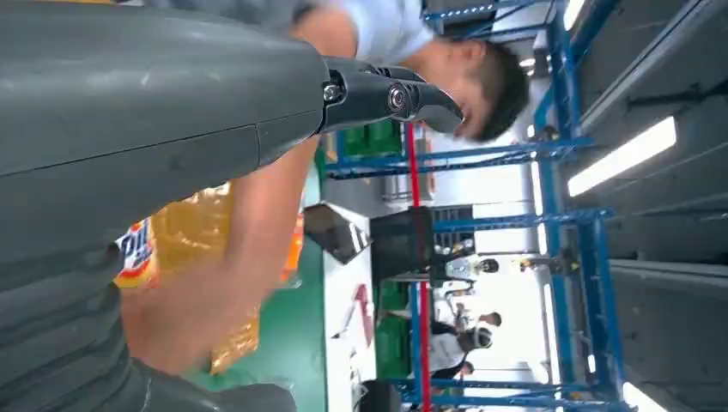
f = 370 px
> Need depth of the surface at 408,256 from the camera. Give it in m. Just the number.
1.96
